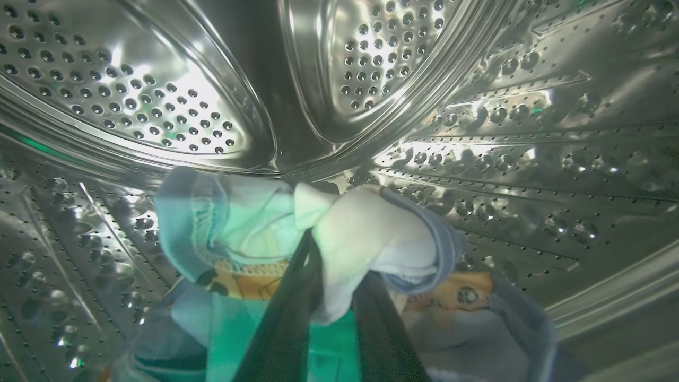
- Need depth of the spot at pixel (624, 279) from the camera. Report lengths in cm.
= 20.3
